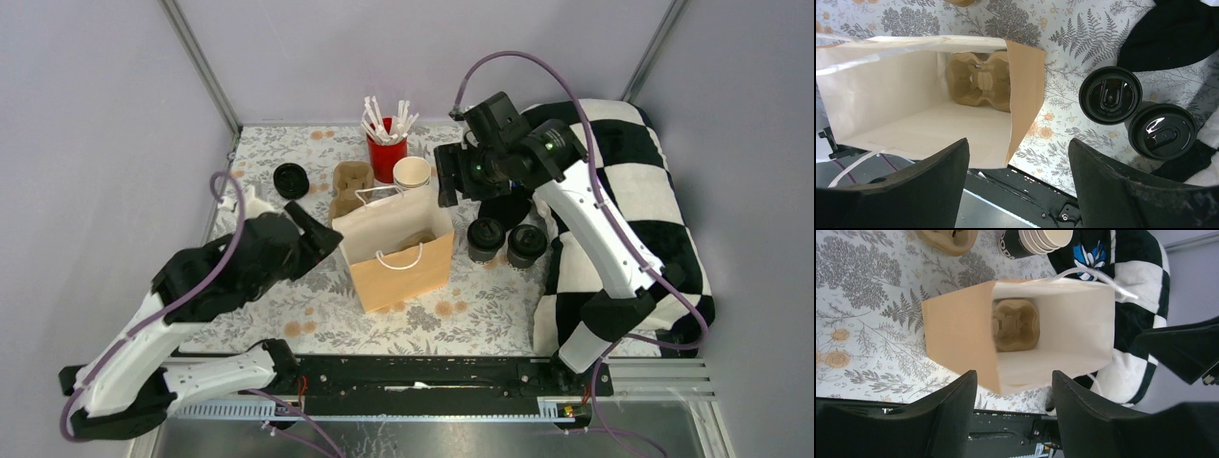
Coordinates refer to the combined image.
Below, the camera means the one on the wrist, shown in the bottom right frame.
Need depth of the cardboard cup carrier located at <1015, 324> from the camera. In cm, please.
The estimated depth of the cardboard cup carrier located at <1015, 324> from the camera is 43.7 cm.
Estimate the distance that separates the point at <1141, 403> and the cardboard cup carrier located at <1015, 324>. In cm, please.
The distance from the point at <1141, 403> to the cardboard cup carrier located at <1015, 324> is 63.8 cm.
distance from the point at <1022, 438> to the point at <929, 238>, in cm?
The vector from the point at <1022, 438> to the point at <929, 238> has a length of 53.2 cm.
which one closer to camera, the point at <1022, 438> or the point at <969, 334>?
Comparing how far the point at <1022, 438> and the point at <969, 334> are from the camera, the nearer is the point at <969, 334>.
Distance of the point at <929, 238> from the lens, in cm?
The z-distance from the camera to the point at <929, 238> is 33.1 cm.
